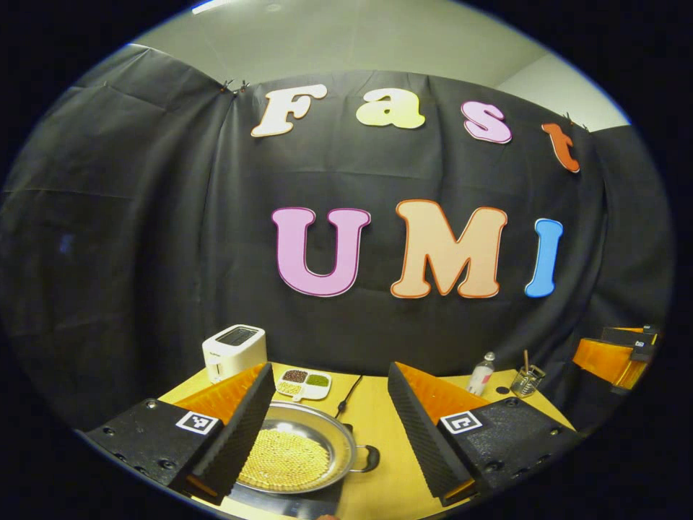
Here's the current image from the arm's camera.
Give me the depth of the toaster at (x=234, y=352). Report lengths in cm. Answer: 48
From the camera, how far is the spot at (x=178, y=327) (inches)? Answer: 25
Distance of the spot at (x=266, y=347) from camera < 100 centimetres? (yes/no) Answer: Yes
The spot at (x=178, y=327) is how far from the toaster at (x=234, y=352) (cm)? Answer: 34
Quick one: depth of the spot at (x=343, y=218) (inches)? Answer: 25
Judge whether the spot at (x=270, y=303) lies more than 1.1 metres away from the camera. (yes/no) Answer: No
